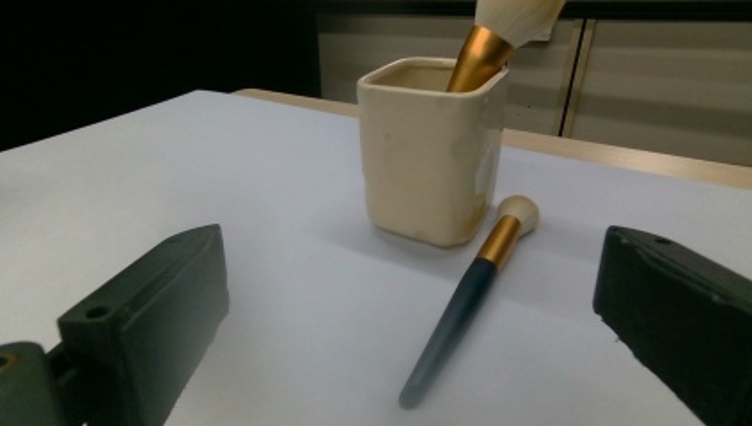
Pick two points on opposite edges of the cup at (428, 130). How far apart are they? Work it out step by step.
Real span ~ 13.2 cm
Edges: (421, 241), (433, 58)
Span in the image = sqrt((433 - 421)**2 + (241 - 58)**2) = 183 px
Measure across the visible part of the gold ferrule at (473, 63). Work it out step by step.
Real span ~ 2.5 cm
Edges: (460, 56), (494, 74)
Span in the image = sqrt((494 - 460)**2 + (74 - 56)**2) = 38 px
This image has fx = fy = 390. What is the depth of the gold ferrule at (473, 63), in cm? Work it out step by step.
Distance from the camera = focal length * real span / span in the image = 390 * 2.5 / 38 = 25.7 cm
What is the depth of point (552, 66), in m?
1.31
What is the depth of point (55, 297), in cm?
25.0
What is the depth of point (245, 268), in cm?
26.4
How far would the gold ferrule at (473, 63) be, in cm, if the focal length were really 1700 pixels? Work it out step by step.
Distance from the camera = focal length * real span / span in the image = 1700 * 2.5 / 38 = 111.8 cm
